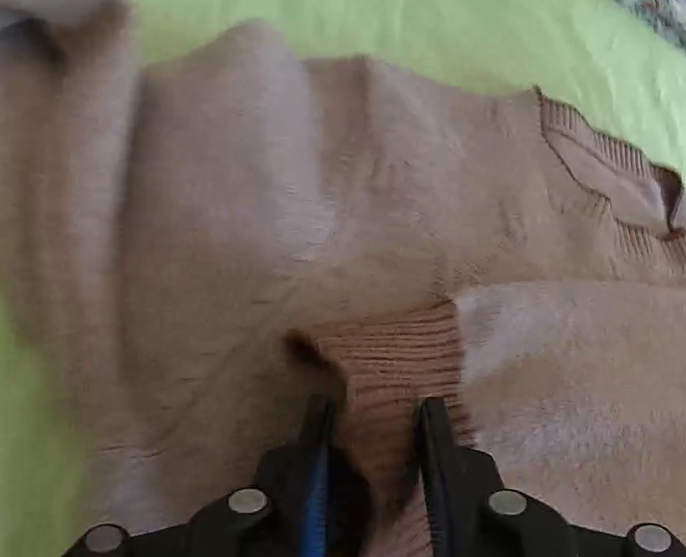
Input: What's the range from the camera to the beige knit sweater at pixel (262, 199) in centimeters? A rough figure will do. Leave out the unit.
Output: 16
Input: I'd like the distance from the camera to the neckline at pixel (613, 183). I need it in centimeters. A rough figure will do. Leave out the unit.
Output: 26
Input: In this picture, how far from the camera is the spot at pixel (569, 416) in centimeters? A rough figure will do. Leave out the unit.
Output: 15
Input: What distance is the spot at pixel (578, 133) from the camera at in centimeters? A rough figure will do. Leave out the unit.
Output: 27
Input: Check which of the spot at pixel (497, 28) and the spot at pixel (523, 342) is farther from the camera.
Output: spot at pixel (497, 28)
Input: Less than 20 cm from the camera: is that where the spot at pixel (485, 307) is? True or false?
Output: true
